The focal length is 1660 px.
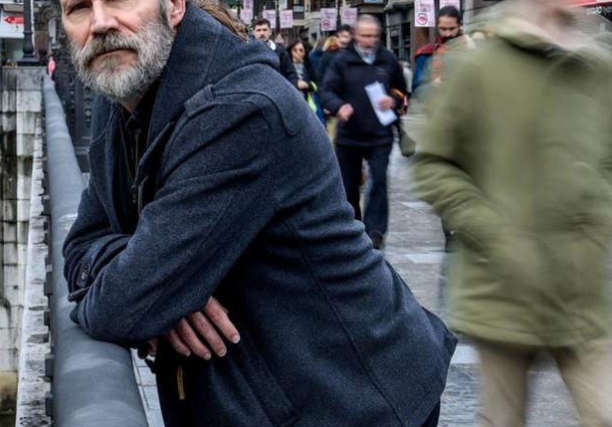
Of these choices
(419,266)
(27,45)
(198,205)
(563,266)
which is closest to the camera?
(198,205)

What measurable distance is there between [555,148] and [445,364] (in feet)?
5.28

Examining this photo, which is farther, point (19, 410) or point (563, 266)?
point (19, 410)

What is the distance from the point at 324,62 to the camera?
41.8ft

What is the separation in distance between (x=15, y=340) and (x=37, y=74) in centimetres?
504

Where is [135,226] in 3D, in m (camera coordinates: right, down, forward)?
(-0.29, 0.02, 2.87)

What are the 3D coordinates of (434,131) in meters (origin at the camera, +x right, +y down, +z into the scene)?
(0.36, -0.23, 4.66)

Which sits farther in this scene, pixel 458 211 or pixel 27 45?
pixel 27 45

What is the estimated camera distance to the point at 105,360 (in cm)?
272

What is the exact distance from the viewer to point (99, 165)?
2930mm

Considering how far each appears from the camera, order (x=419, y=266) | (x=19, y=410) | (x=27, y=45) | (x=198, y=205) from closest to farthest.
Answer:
(x=198, y=205) < (x=19, y=410) < (x=419, y=266) < (x=27, y=45)

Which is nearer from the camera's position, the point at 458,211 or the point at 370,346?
the point at 370,346

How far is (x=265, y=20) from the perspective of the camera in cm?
1863

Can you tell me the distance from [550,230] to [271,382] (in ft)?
6.29

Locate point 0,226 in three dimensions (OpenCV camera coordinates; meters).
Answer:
(-5.54, 0.23, 30.54)

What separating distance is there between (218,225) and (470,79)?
2.13 m

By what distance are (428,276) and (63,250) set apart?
806 cm

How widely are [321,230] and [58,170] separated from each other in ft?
12.7

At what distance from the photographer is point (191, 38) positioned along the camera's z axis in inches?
105

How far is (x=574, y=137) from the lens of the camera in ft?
14.5

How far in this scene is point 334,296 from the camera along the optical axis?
2.64 metres

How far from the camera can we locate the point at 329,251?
2634mm

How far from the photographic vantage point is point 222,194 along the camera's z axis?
8.32ft
